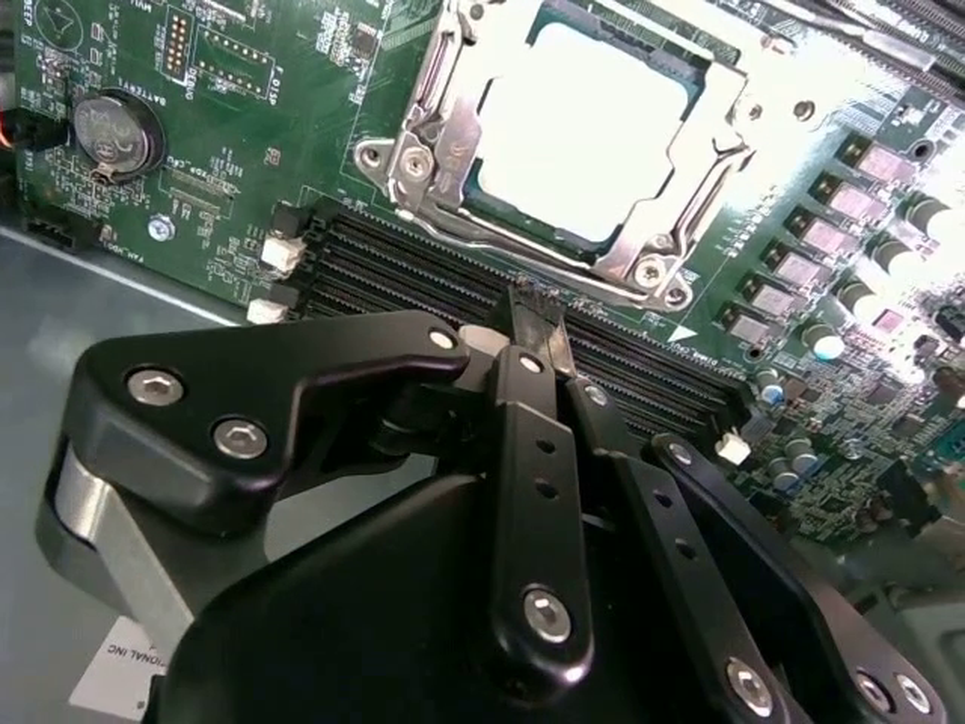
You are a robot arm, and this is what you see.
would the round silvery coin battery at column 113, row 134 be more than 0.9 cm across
yes

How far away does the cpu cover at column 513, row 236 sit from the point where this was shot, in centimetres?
16.2

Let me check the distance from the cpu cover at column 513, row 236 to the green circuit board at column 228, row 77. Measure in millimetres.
84

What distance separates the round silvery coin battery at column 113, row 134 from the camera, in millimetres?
158

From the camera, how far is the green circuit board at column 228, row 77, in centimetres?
15.3

